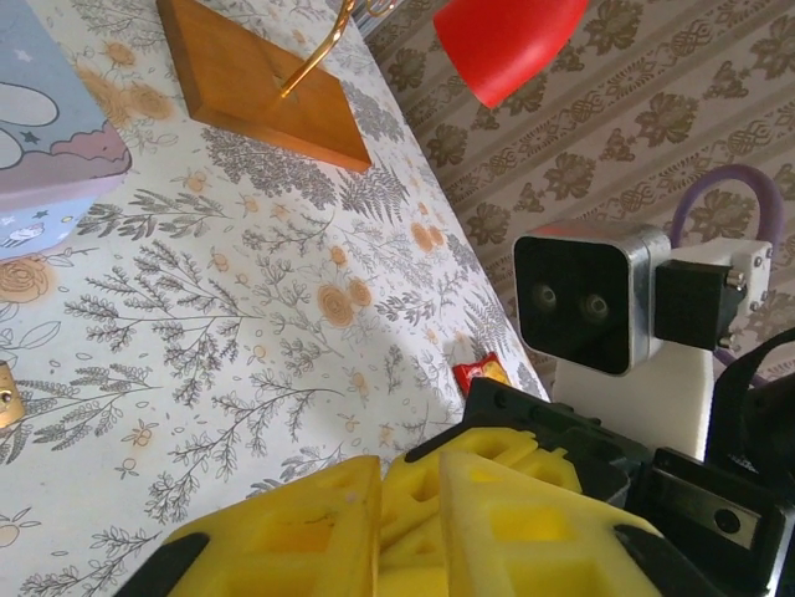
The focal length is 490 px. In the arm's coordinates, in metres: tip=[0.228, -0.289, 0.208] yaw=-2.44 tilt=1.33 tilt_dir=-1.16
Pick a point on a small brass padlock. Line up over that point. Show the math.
Small brass padlock: pixel (13, 411)
Spot straight below the gripper: below the image
Offset right in the image ≈ -0.046 m
Offset up in the image ≈ 0.062 m
Image right, in the arm's axes = (cos(yaw), sin(yaw)) = (cos(-2.44), sin(-2.44)) = (-0.764, -0.645)
Image up, in the arm's axes = (-sin(yaw), cos(yaw)) = (0.645, -0.764)
Move = offset right × image right + offset up × image up = -0.046 × (-0.764, -0.645) + 0.062 × (0.645, -0.764) = (0.075, -0.018) m
Target = tip + move = (0.228, -0.289) + (0.075, -0.018) = (0.303, -0.307) m
Distance to move = √(0.075² + (-0.018)²) = 0.077 m
Lined up to begin with (within 0.02 m)? 0.077 ≥ 0.02, so no
